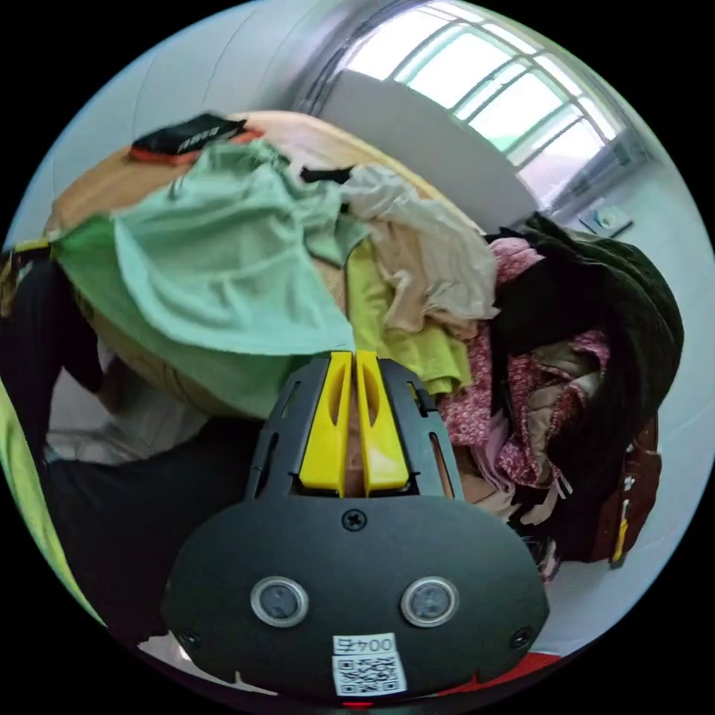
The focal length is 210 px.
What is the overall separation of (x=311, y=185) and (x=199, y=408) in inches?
20.53

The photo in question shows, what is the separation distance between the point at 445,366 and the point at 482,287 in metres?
0.194

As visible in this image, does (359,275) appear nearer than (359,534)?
No

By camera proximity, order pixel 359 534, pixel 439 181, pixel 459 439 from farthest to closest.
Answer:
pixel 439 181, pixel 459 439, pixel 359 534

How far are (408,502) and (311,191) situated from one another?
1.797 feet

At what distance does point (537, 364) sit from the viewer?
34.0 cm

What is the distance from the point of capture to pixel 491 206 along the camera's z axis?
1.569m

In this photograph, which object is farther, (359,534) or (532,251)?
(532,251)

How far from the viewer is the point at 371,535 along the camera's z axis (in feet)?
0.137

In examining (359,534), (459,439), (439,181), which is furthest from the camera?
(439,181)

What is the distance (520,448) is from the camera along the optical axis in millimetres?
333

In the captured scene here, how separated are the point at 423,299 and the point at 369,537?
0.424 metres

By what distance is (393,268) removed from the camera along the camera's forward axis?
1.363 feet

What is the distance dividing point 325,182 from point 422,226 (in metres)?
0.267

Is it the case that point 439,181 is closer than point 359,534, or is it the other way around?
point 359,534

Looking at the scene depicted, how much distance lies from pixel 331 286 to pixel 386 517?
0.357m

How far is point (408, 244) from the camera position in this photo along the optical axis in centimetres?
41.7

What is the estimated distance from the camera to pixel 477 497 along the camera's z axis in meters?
0.406

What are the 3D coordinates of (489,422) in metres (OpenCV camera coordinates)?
(0.277, 0.127, 0.384)

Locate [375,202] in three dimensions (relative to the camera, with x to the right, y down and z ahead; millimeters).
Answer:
(37, -375, 409)

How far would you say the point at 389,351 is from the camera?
349 millimetres

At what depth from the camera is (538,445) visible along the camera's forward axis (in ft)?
0.987

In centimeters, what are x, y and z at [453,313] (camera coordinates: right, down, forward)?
(17.5, -9.2, 36.1)
